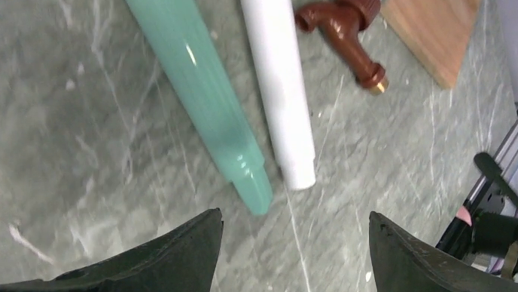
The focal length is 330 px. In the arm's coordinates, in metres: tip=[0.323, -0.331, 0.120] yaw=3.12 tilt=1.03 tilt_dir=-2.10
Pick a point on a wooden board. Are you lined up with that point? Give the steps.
Wooden board: at (431, 20)
Where the gripper would land if lowered vertically: (207, 198)
Offset right in the image ≈ 0.245 m
Offset up in the image ≈ 0.186 m
Image right, in the arm's axes = (cos(yaw), sin(yaw)) = (cos(3.12), sin(3.12)) = (-1.000, 0.022)
Image up, in the arm's axes = (-sin(yaw), cos(yaw)) = (-0.022, -1.000)
Move = offset right × image right + offset up × image up = 0.245 × (-1.000, 0.022) + 0.186 × (-0.022, -1.000) = (-0.249, -0.181) m
Goal = tip + move = (0.323, -0.331) + (-0.249, -0.181) = (0.074, -0.512) m
Length of the move = √((-0.249)² + (-0.181)²) = 0.308 m
Lined up (within 0.02 m)? 0.308 ≥ 0.02, so no
